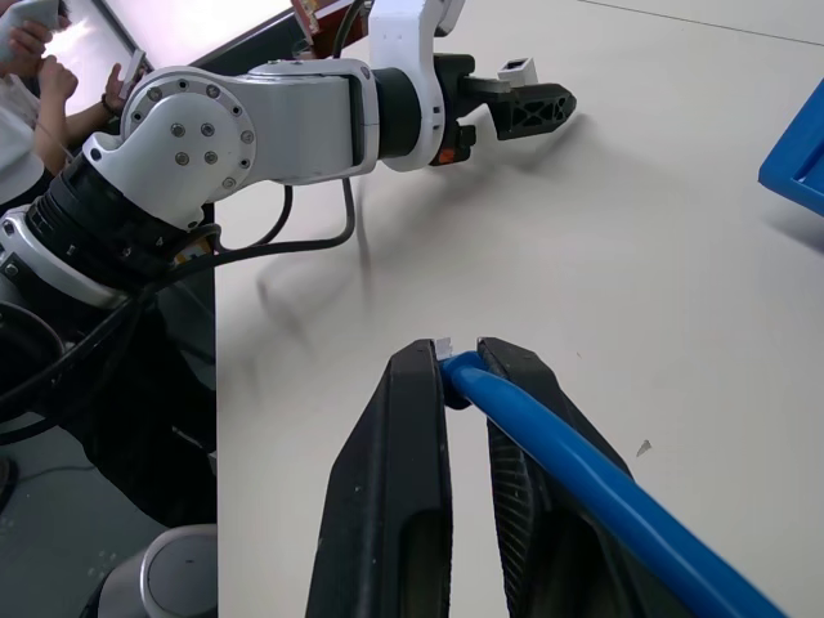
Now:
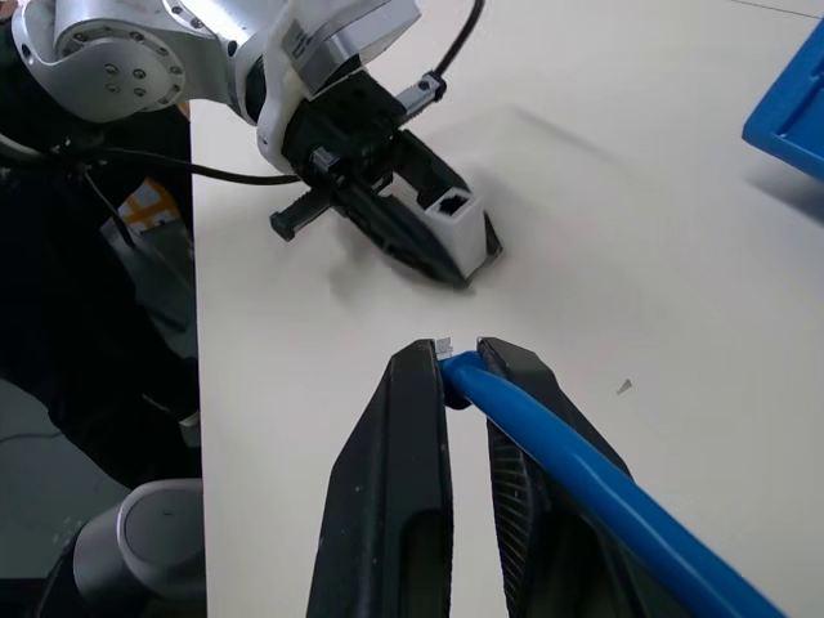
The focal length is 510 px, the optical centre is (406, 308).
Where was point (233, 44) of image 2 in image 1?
moved
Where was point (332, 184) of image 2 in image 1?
moved
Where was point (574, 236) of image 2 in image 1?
[588, 283]
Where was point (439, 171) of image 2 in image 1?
moved
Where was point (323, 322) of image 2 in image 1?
[338, 374]
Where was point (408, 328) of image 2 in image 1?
hidden
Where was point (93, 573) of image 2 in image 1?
out of view
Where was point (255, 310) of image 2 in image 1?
[272, 361]
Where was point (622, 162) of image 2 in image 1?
[636, 205]
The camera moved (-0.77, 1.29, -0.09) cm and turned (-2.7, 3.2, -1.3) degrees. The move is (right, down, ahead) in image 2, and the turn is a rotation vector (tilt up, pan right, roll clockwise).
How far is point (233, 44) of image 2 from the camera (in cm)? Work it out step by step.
Same point in image 1: it moved, so can't triangulate
Depth ≈ 22.9 cm
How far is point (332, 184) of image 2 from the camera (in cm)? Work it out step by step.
Same point in image 1: it moved, so can't triangulate
Depth ≈ 22.3 cm
